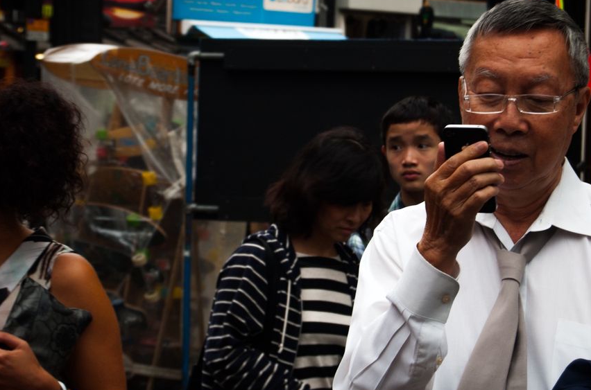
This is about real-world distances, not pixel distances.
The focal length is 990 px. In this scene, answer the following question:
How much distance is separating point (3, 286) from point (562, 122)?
4.90 ft

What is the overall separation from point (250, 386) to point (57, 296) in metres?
0.88

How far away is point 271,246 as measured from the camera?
11.5ft

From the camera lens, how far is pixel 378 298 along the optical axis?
210 centimetres

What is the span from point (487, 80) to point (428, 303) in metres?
0.53

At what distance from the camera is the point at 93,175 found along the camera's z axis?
6646 mm

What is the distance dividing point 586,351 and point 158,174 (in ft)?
16.3

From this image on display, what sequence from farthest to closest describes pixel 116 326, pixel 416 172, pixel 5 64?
pixel 5 64
pixel 416 172
pixel 116 326

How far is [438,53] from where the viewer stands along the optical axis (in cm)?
543

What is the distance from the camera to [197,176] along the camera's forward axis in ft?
19.9

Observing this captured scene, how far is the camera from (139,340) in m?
6.75

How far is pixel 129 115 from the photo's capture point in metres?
6.65

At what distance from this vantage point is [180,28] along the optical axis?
27.6 metres

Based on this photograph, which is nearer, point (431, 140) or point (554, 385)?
point (554, 385)

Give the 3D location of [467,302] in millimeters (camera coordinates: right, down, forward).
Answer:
(369, 231, 2108)

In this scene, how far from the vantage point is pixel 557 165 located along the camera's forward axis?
2206 millimetres

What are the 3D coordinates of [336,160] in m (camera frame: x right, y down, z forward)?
(0.15, -0.13, 3.59)

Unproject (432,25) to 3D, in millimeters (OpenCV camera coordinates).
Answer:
(4382, -5416, 31587)

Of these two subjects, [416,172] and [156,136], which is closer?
[416,172]

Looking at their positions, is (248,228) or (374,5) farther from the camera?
(374,5)

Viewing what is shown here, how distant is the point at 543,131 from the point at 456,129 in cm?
26

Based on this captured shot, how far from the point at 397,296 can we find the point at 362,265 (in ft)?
0.96

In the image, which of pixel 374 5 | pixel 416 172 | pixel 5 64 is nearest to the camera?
pixel 416 172
